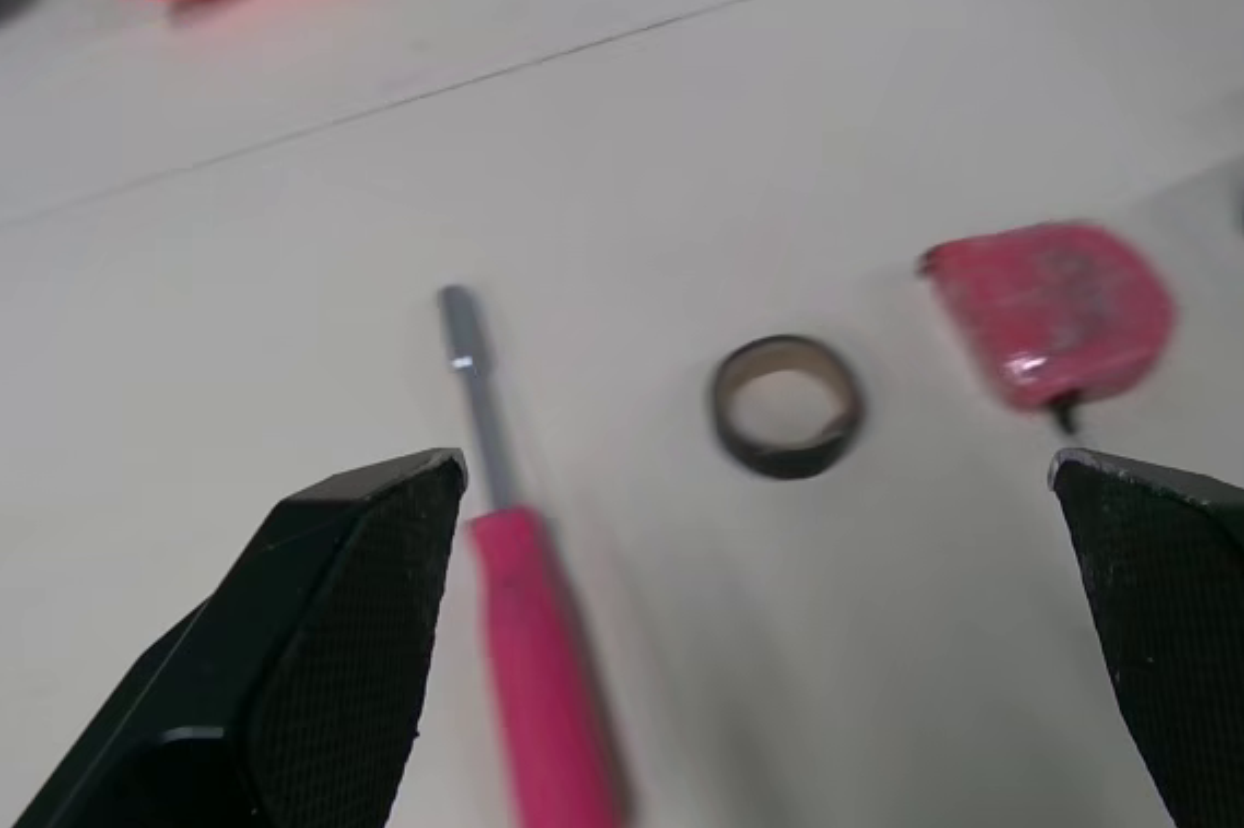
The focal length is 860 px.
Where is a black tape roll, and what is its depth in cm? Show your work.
Position in the image: (785, 352)
Opposite edges: (732, 353), (835, 457)
Apparent span = sqrt((835 - 732)**2 + (457 - 353)**2) = 146 px
True span ~ 4.2 cm
Distance = focal length * true span / apparent span = 860 * 4.2 / 146 = 24.7 cm
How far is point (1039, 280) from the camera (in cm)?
23.7
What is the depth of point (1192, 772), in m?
0.074
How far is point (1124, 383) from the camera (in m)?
0.235
